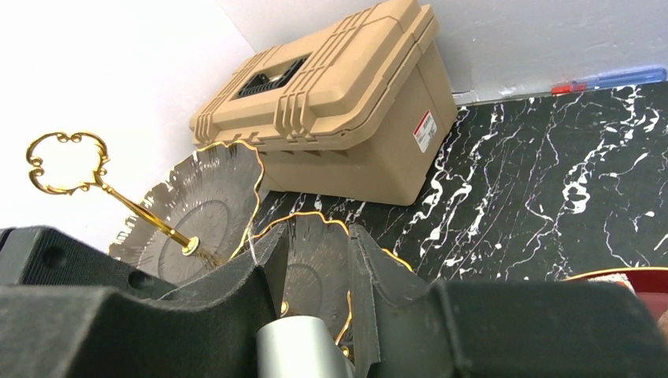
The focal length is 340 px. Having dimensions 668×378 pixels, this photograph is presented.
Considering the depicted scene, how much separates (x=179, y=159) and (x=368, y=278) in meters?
0.672

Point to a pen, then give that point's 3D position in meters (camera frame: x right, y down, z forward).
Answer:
(602, 79), at (0.358, -0.152, 0.451)

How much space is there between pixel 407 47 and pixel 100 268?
1.301 feet

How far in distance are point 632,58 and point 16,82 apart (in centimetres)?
85.3

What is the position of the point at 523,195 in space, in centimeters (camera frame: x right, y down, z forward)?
(22.6, 0.4, 40.7)

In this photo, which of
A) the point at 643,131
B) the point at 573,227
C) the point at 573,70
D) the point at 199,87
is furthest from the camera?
the point at 199,87

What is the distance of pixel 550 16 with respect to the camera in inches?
17.27

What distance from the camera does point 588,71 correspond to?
460 millimetres

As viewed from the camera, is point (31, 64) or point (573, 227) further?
point (31, 64)

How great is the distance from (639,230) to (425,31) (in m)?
0.321

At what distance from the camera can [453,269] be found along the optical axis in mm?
396

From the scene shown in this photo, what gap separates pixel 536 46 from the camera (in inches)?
18.63

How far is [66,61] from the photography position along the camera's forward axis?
54.6 centimetres

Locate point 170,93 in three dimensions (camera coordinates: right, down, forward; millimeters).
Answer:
(-318, -192, 657)

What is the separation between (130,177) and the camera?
2.023 feet

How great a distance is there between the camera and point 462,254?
15.86 inches

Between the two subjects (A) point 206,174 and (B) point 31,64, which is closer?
(A) point 206,174

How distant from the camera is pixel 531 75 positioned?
50.6cm
